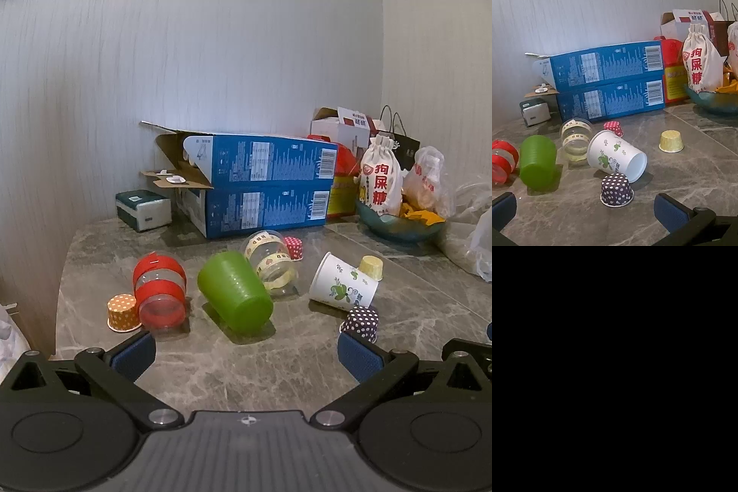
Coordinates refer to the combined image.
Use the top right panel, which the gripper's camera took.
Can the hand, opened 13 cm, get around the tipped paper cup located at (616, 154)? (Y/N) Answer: Y
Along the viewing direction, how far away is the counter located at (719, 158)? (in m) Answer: 0.333
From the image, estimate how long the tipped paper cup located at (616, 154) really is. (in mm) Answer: 100
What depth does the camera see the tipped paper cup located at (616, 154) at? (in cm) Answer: 32.2
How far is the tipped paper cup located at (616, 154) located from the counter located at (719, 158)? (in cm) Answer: 19.2
